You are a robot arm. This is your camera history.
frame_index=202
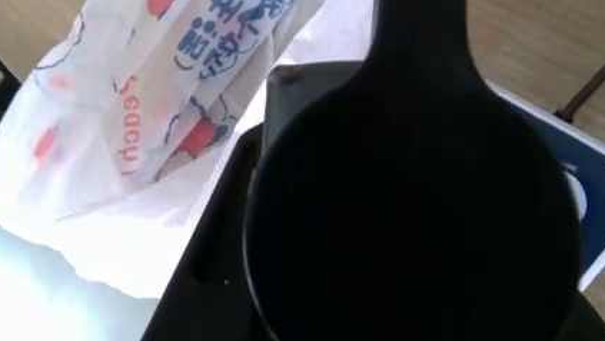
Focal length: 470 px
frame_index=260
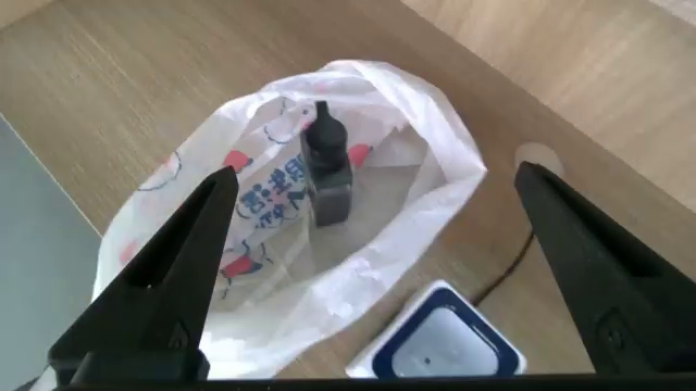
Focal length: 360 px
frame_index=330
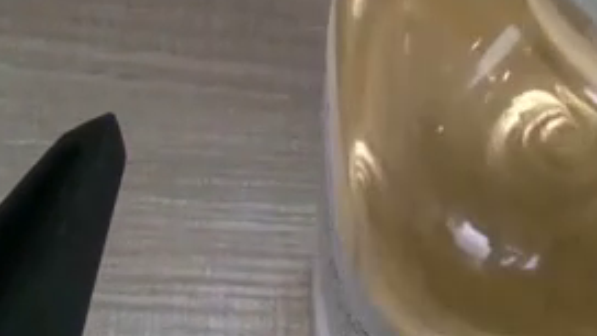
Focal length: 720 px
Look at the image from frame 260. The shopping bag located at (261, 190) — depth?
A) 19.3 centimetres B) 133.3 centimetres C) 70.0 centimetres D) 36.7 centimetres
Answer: D
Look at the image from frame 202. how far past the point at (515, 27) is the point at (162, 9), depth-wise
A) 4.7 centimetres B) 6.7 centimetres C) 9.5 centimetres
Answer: C
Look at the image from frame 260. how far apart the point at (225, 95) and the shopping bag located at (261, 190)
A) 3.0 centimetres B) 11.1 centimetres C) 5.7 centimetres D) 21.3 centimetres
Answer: B
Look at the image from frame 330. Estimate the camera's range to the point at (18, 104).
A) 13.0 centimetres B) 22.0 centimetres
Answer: B
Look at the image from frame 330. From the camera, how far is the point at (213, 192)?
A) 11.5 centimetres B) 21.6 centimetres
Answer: B
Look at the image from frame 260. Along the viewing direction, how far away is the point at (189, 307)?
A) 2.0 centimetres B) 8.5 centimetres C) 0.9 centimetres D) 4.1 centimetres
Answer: B
